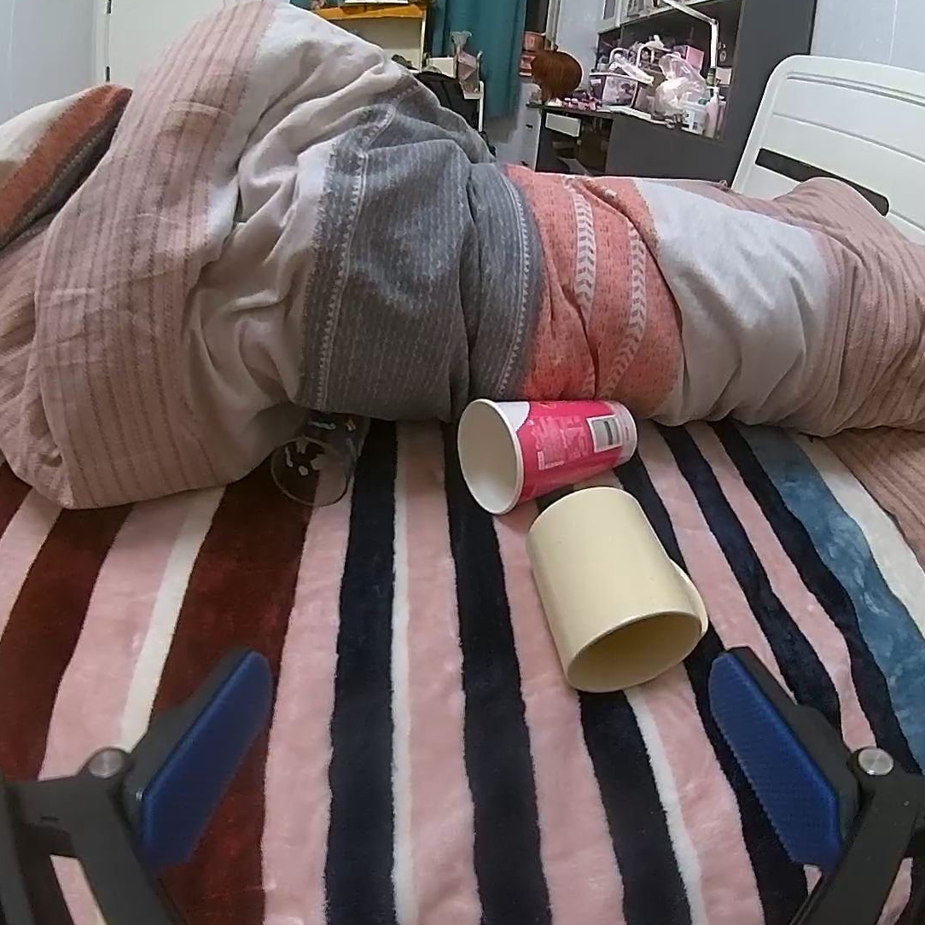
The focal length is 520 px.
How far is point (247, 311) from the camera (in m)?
0.29
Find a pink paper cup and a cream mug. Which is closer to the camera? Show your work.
Pink paper cup: at (519, 450), depth: about 34.0 cm
Cream mug: at (623, 612), depth: about 25.1 cm
Compare the depths: 25.1 < 34.0
Answer: cream mug
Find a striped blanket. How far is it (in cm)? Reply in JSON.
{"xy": [448, 839], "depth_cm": 21.5}
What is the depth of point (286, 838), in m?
0.20
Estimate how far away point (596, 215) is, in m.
0.37
